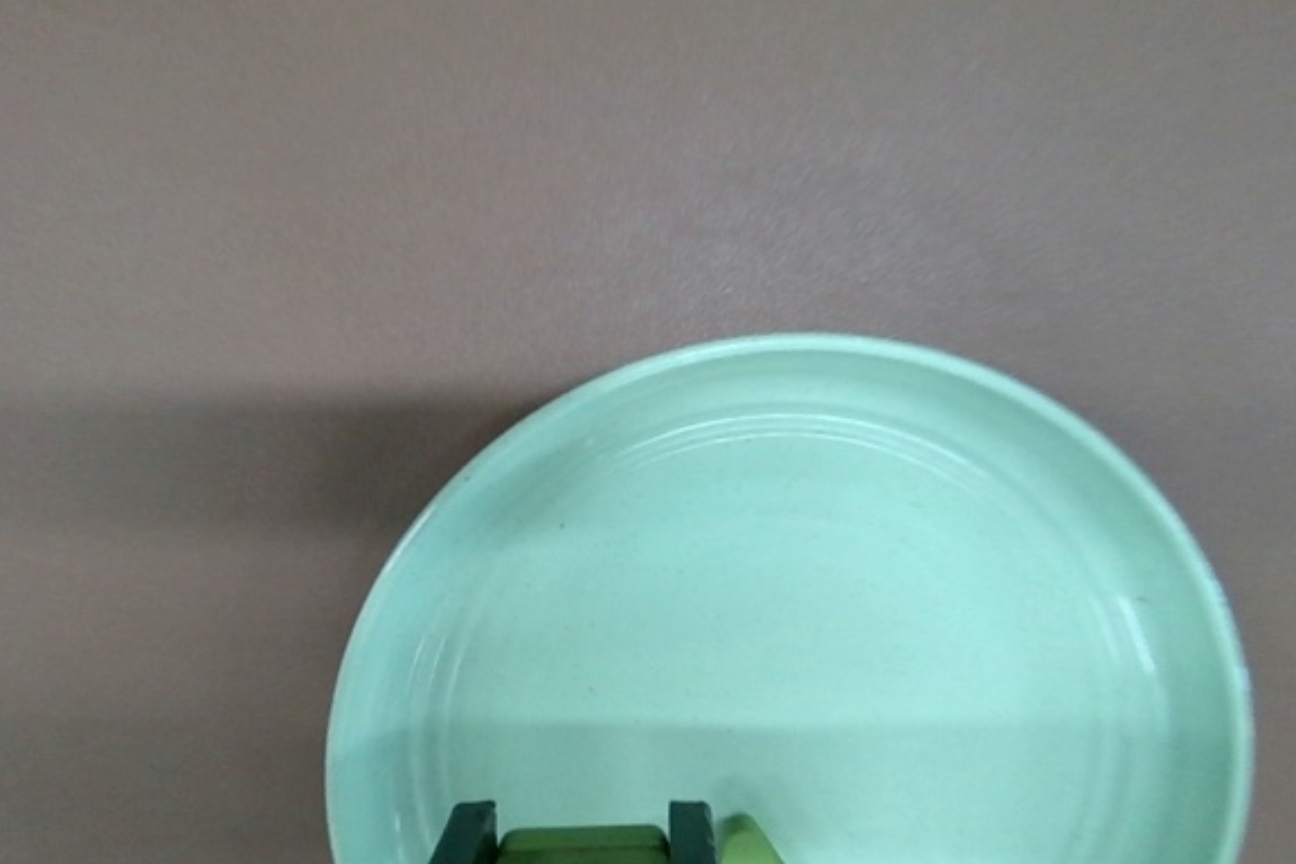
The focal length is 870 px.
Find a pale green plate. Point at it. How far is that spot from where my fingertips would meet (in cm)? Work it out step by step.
Where the fingertips would meet: pixel (580, 849), depth: about 16.4 cm
Pale green plate: pixel (840, 590), depth: about 19.8 cm
Ahead = object depth - fingertip depth = 19.8 - 16.4 = 3.4 cm
Right of the fingertips: about 5.7 cm
Down from the fingertips: about -4.6 cm
Total distance = sqrt(ahead^2 + right^2 + down^2) = sqrt(3.4^2 + 5.7^2 + (-4.6)^2) = 8.1 cm
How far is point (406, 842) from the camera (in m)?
0.197
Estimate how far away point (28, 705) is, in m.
0.204
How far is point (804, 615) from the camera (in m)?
0.199
